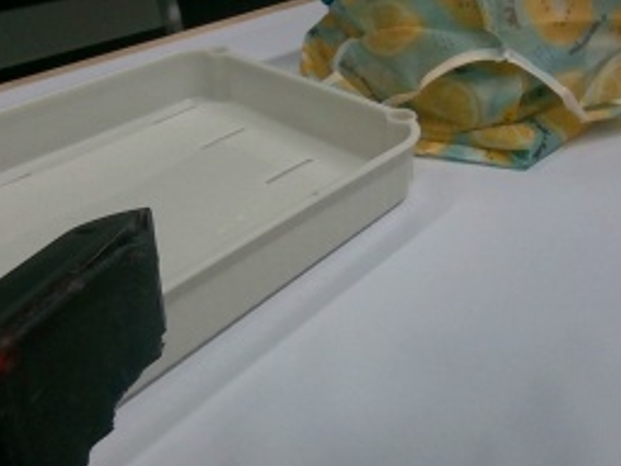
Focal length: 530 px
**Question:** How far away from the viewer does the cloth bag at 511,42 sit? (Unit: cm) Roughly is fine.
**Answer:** The cloth bag at 511,42 sits about 28 centimeters away.

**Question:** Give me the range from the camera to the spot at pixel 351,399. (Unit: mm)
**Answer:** About 190 millimeters.

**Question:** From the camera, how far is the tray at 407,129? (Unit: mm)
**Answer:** Maybe 267 millimeters.

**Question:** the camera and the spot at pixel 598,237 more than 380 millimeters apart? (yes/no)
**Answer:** No.

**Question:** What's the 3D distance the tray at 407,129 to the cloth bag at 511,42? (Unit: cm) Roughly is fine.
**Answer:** Approximately 9 centimeters.

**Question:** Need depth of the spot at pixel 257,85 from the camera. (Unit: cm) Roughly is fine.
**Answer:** Its depth is about 35 centimeters.

